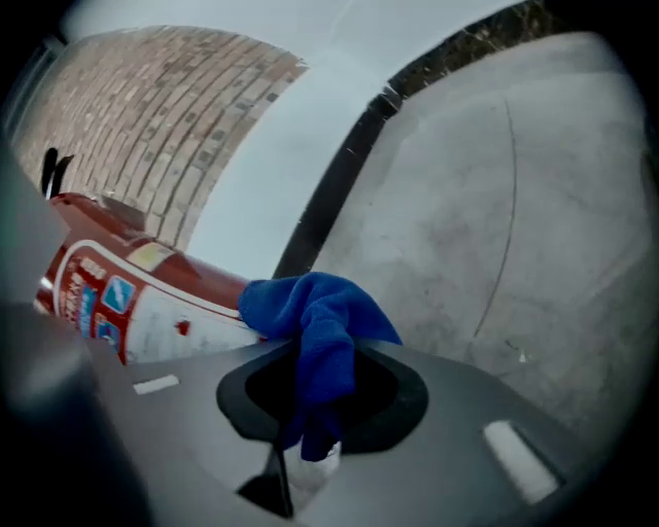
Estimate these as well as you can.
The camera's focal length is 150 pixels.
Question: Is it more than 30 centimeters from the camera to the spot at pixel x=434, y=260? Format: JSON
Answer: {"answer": false}

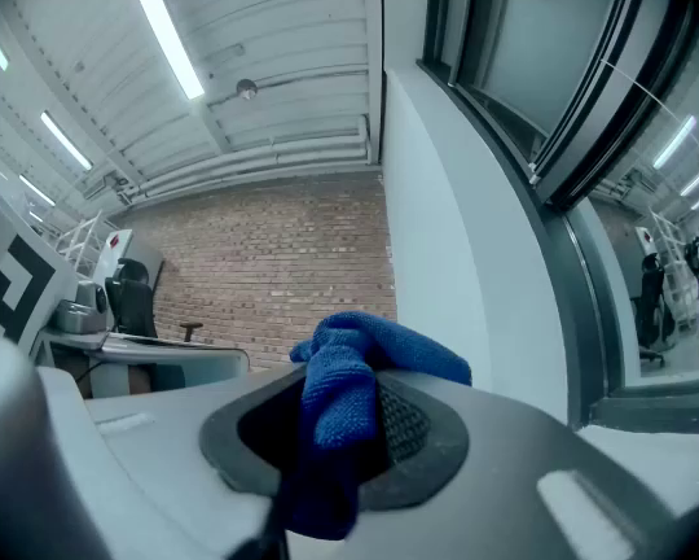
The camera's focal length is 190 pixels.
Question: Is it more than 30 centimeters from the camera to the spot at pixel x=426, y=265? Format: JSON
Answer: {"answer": true}

